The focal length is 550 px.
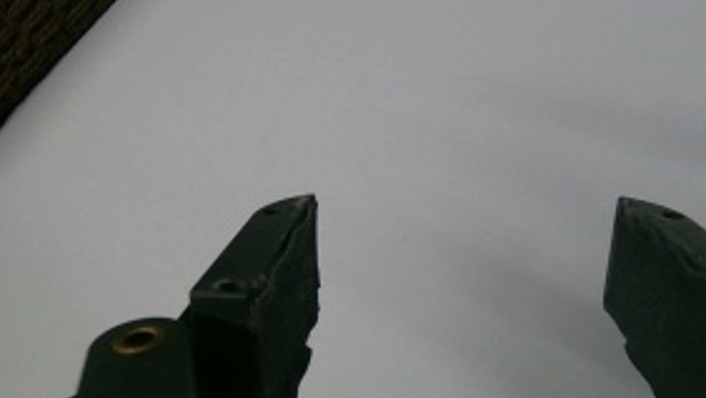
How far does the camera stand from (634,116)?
0.549ft

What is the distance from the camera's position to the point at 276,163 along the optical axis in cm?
24.4

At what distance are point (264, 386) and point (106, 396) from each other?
0.019 metres

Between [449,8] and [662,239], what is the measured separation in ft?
0.585

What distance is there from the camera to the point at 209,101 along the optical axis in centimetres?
29.3

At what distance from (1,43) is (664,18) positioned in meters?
0.395

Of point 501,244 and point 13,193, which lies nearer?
point 501,244

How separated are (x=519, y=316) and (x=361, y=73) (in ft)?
0.434

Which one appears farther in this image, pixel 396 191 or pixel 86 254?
pixel 86 254

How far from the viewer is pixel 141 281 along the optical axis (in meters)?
0.254

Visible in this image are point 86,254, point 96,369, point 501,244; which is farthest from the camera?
point 86,254

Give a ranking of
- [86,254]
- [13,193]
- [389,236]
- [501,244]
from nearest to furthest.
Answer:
[501,244], [389,236], [86,254], [13,193]

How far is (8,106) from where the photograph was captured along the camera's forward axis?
1.303 feet

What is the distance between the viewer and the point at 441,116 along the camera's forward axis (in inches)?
8.22

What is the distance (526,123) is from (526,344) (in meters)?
0.077

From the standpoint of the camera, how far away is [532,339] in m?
0.153

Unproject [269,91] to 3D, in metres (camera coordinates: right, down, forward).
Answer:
(-0.040, -0.053, 0.271)

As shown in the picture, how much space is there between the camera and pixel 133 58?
356 mm

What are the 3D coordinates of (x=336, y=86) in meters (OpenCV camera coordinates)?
(-0.007, -0.051, 0.247)

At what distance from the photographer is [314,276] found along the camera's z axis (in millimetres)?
97

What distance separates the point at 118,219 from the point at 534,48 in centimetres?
21.4

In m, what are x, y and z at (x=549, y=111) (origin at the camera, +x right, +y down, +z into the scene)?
(0.069, -0.031, 0.184)

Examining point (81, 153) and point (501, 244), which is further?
point (81, 153)
